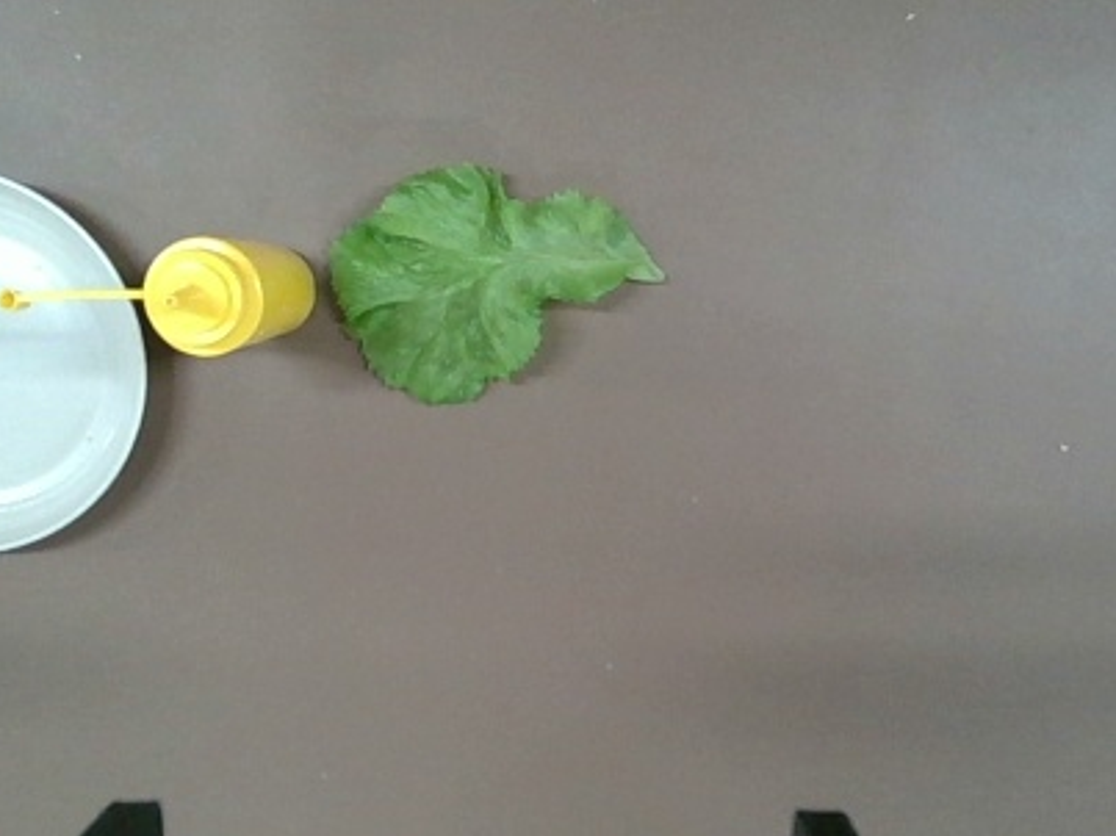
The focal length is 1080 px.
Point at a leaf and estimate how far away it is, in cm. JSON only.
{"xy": [444, 275], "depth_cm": 55.2}
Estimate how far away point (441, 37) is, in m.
0.552
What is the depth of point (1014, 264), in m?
0.581
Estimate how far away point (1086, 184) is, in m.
0.576
